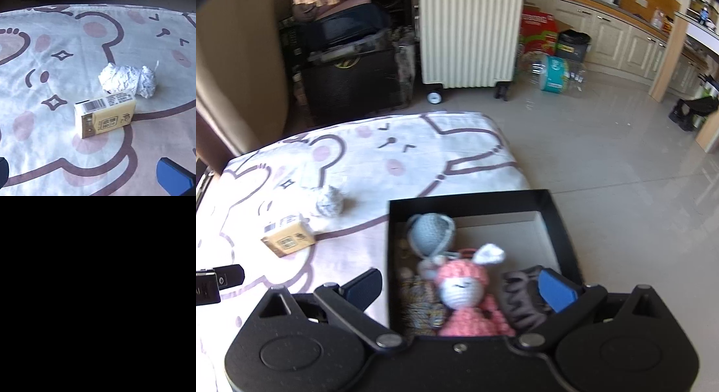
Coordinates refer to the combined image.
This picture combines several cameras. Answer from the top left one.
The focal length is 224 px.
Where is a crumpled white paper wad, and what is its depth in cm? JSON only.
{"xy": [128, 80], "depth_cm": 30.8}
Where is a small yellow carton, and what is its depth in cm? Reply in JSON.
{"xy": [105, 118], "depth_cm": 27.5}
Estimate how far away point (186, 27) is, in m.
0.442
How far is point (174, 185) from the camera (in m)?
0.109
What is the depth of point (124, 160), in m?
0.284
